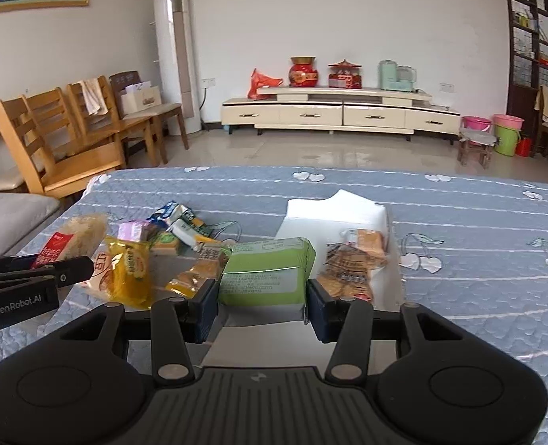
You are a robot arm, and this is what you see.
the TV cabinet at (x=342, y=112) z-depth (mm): 2568
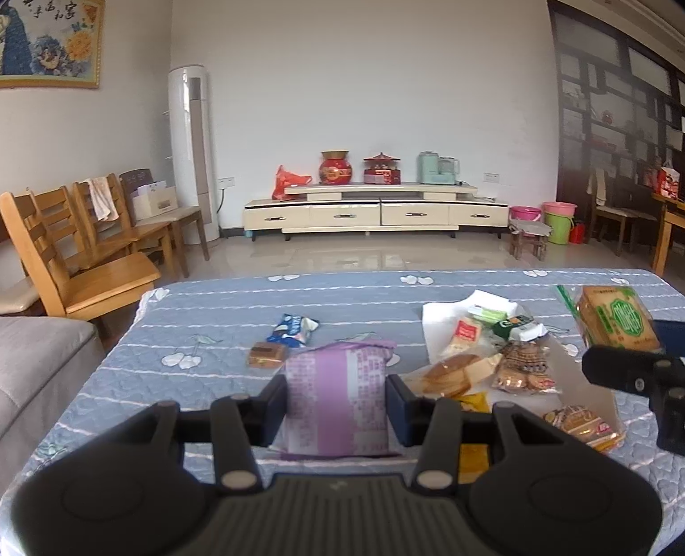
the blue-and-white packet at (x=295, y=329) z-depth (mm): 477
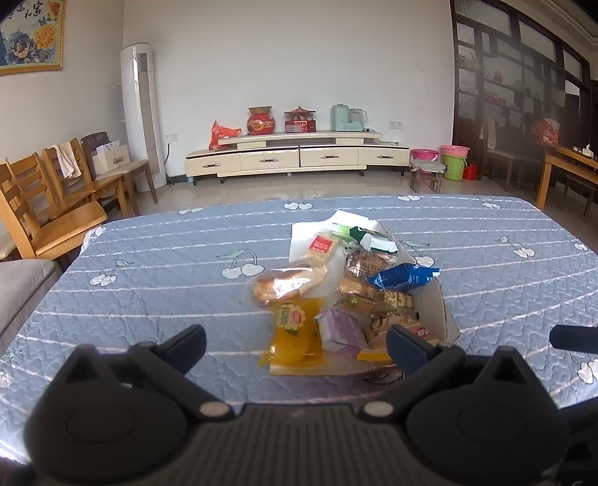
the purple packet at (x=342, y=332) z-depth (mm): 262
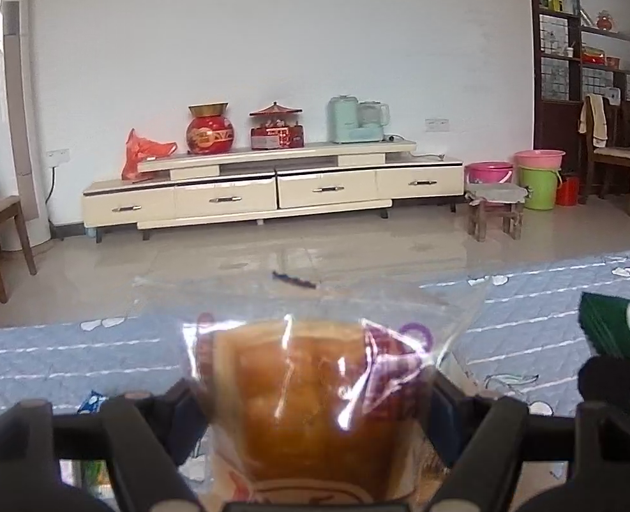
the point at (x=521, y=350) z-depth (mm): 515
